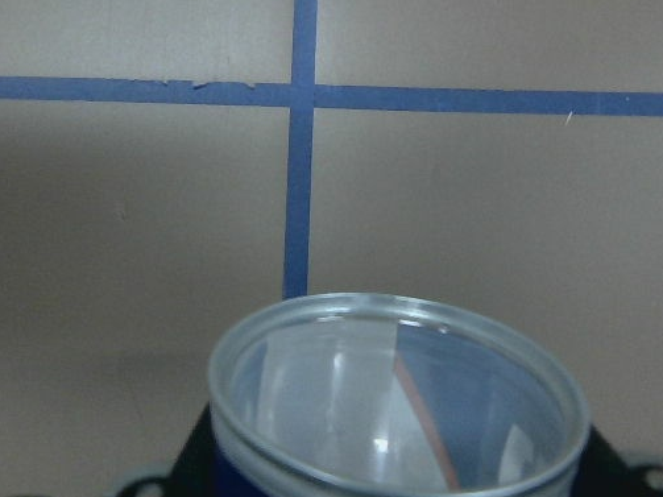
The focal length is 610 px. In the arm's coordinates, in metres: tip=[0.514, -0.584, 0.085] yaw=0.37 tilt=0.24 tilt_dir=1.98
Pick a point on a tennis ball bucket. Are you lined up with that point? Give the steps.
Tennis ball bucket: pixel (356, 400)
Where the gripper would land: (378, 388)
Gap right in the image ≈ -0.007 m
Gap up in the image ≈ -0.004 m
Image right, in the arm's axes = (cos(yaw), sin(yaw)) = (cos(0.37), sin(0.37)) = (0.932, 0.362)
Image up, in the arm's axes = (-sin(yaw), cos(yaw)) = (-0.362, 0.932)
Move = gap right × image right + gap up × image up = -0.007 × (0.932, 0.362) + (-0.004) × (-0.362, 0.932) = (-0.005, -0.006) m
Target = tip + move = (0.514, -0.584) + (-0.005, -0.006) = (0.509, -0.590) m
Distance to move = √((-0.005)² + (-0.006)²) = 0.008 m
Lined up (within 0.02 m)? 0.008 < 0.02, so yes
